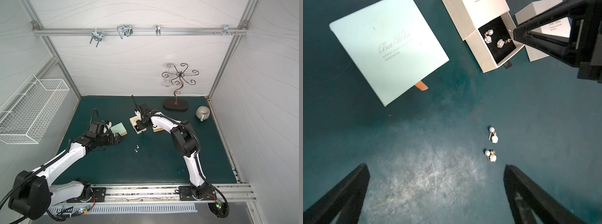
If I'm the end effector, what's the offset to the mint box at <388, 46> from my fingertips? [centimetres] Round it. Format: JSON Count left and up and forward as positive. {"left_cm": 5, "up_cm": 6, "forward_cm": 9}
